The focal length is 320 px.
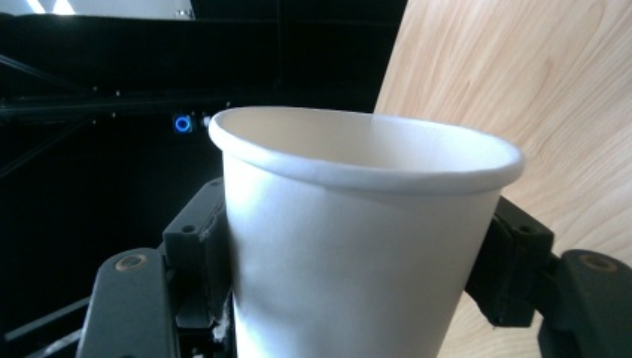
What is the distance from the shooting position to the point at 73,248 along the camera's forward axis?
144.6cm

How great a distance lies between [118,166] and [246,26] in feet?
2.74

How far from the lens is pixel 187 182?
4.910 ft

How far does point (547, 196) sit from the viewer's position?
0.755 feet

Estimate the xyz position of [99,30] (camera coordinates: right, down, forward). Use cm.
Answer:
(-76.9, -53.3, 114.5)

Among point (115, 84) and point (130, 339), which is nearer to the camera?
point (130, 339)

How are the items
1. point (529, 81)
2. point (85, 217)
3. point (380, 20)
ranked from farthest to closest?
point (85, 217) → point (380, 20) → point (529, 81)

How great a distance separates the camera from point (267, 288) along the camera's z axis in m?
0.07

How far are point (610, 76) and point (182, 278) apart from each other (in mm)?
239

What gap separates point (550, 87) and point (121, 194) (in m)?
1.62

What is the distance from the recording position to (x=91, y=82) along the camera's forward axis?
129.8cm

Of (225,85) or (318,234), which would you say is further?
(225,85)

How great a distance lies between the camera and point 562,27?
0.21m

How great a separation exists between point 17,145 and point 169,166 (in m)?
0.59

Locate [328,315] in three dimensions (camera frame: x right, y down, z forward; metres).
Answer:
(0.003, 0.027, 0.065)

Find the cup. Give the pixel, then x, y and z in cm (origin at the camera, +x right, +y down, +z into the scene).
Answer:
(358,239), at (0.8, 1.1, 5.7)

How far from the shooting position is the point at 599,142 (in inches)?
7.46

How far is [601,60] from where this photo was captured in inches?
7.30
